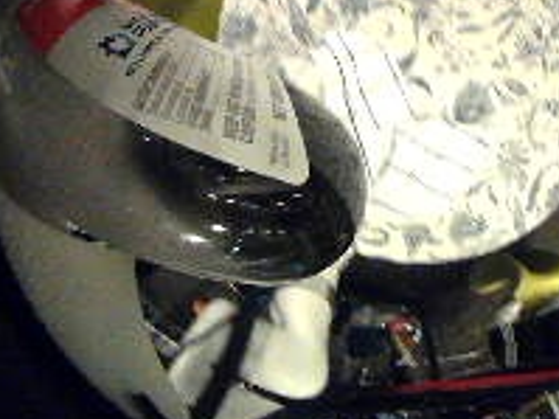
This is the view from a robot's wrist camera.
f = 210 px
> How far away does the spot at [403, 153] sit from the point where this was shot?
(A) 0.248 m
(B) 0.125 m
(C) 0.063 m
(A) 0.248 m
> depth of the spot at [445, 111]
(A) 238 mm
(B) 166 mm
(A) 238 mm
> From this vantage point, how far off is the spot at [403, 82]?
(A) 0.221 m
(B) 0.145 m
(A) 0.221 m
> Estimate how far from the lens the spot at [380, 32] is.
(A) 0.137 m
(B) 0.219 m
(B) 0.219 m
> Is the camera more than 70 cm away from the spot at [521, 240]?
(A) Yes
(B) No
(A) Yes
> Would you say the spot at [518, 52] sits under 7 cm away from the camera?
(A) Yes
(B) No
(B) No
